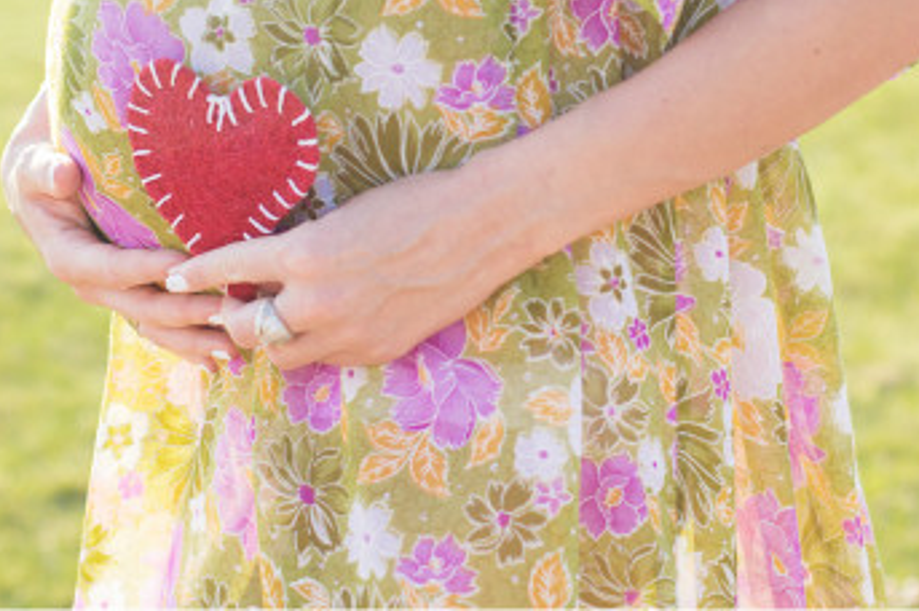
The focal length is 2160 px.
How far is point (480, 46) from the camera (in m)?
0.974
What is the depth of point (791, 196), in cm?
109.5
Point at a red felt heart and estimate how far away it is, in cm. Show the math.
Location: (221, 154)
Edge pixels: (129, 100), (298, 202)
Size in pixels = sqrt((298 - 129)^2 + (202 - 100)^2) = 197 px
Physical size: about 9.0 cm
Depth = focal length * physical size / size in pixels = 2160 * 9.0 / 197 = 98.7 cm
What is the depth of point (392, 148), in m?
0.980
